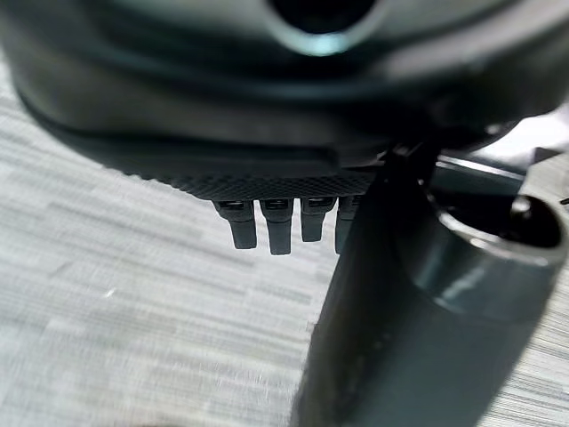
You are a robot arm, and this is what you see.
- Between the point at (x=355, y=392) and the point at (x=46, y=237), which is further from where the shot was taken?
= point at (x=46, y=237)
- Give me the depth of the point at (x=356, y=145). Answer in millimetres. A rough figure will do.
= 60
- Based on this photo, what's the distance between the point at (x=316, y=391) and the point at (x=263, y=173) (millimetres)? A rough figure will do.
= 64
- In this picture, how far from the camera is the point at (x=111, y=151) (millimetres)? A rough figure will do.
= 63
